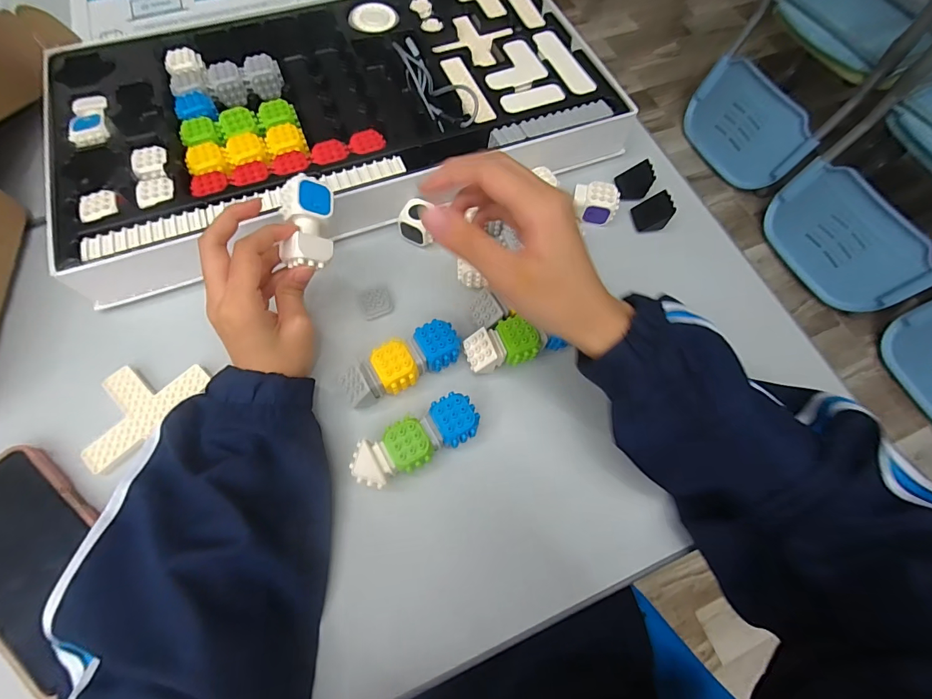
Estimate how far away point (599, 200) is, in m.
0.40
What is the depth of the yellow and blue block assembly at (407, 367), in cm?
34.3
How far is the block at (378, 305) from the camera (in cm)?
37.7
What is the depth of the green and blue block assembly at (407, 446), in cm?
32.1
